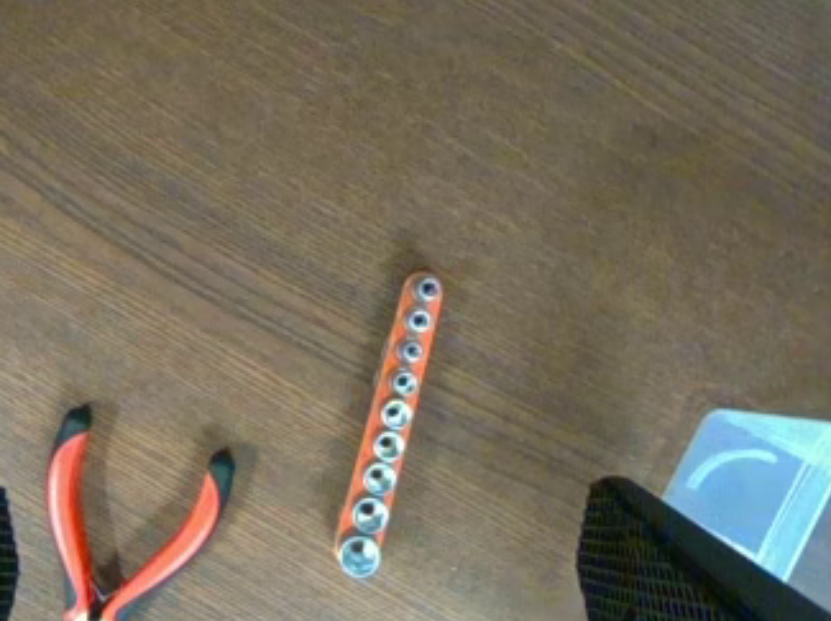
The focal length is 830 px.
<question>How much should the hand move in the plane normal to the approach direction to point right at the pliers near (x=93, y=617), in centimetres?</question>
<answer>Shift 8.3 cm to the left and 20.7 cm down.</answer>
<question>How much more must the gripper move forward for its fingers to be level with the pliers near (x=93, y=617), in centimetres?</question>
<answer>15.4 cm ahead.</answer>
